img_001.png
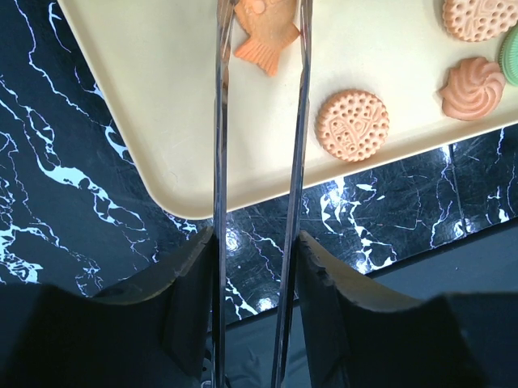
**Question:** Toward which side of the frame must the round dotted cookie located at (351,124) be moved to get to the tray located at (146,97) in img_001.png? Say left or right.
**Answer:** left

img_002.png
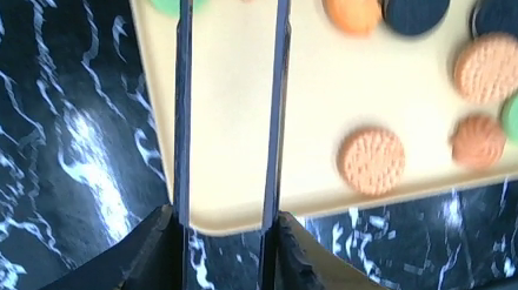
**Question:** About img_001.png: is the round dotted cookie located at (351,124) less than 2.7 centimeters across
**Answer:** no

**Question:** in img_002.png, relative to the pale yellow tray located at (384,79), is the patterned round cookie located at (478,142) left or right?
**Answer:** right

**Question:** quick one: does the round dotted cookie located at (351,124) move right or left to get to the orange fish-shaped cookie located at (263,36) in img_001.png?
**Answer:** left

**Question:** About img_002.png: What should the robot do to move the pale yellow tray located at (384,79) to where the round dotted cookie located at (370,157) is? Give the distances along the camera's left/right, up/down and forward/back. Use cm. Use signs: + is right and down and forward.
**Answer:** (-1.1, 5.7, -0.2)

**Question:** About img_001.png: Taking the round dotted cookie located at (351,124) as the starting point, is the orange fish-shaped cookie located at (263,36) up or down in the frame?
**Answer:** up

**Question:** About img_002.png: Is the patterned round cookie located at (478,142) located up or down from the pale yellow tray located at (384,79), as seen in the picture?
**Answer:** down

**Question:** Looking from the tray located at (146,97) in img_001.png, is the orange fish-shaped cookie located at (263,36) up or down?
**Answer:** up

